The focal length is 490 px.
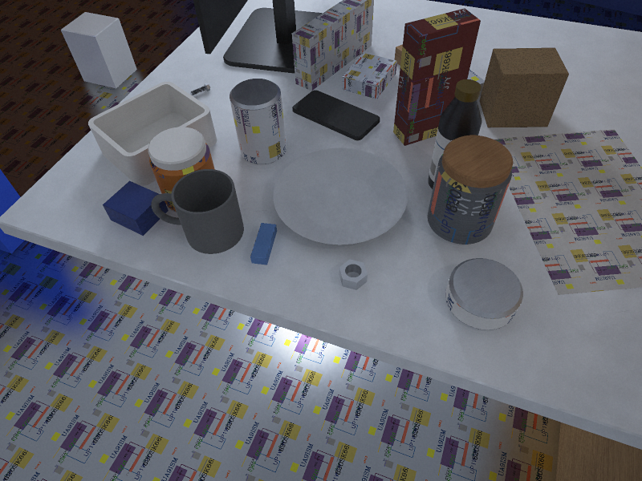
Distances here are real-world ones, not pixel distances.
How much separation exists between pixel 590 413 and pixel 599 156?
0.422 meters

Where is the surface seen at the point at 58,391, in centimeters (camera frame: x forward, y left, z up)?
(152.3, 80.7, -46.6)

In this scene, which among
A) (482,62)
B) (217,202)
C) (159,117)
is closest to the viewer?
(217,202)

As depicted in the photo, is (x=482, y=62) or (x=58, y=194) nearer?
(x=58, y=194)

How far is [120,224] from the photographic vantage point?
0.698 m

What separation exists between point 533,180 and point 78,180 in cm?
69.0

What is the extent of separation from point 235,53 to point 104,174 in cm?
36.6

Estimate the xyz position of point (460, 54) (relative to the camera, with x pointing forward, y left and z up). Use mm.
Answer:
(698, -197, 262)

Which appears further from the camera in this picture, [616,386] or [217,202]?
[217,202]

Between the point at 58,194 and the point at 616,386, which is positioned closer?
the point at 616,386

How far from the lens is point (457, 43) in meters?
0.681

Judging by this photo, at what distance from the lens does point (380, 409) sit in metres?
1.461

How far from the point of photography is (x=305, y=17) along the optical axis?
3.416 feet

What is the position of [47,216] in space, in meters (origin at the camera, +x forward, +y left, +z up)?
(0.717, 0.396, 0.035)

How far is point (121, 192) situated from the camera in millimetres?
695

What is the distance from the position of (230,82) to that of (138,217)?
0.372m

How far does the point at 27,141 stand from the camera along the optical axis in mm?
2286

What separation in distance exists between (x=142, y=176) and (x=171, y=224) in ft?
0.323

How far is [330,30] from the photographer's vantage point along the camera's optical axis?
33.41 inches

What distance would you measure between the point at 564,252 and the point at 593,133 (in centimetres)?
26.8

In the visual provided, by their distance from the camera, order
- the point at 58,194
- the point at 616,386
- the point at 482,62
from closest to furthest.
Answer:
the point at 616,386
the point at 58,194
the point at 482,62

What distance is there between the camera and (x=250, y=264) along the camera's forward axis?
652mm

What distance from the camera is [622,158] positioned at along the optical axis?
759mm
